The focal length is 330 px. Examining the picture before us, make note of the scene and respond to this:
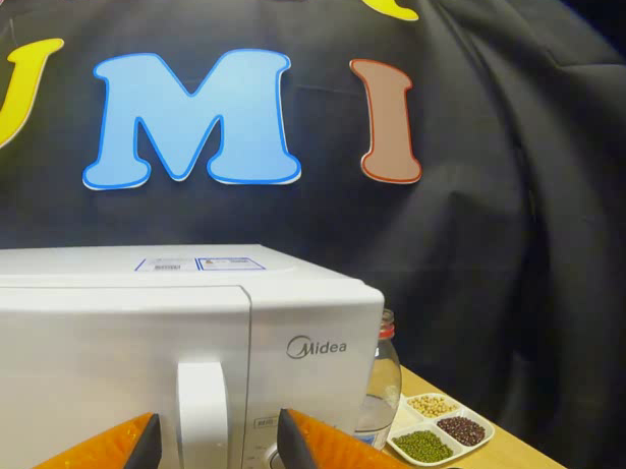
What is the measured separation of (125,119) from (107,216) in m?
0.18

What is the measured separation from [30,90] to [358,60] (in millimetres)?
621

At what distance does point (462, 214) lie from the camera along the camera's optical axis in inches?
24.58

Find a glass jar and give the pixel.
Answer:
(381,384)

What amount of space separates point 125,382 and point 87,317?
0.04 m

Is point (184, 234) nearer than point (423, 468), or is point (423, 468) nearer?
point (423, 468)

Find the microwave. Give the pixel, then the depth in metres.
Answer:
(39, 384), 0.101 metres

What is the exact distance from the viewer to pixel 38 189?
0.39 m

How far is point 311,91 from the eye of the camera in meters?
0.55

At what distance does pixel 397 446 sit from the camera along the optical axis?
30.3 cm

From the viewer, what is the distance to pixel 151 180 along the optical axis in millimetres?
451

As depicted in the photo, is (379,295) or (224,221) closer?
(379,295)

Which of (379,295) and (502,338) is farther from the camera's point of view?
(502,338)

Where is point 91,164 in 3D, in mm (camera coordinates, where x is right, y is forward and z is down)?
(-327, 422, -140)

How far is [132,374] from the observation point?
0.12 m

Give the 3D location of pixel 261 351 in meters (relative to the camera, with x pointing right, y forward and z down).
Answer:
(-0.022, 0.143, 0.061)

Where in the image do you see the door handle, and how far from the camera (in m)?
(204, 445), 0.105 m

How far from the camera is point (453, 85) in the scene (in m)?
0.66

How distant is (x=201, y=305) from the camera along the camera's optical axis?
134 millimetres
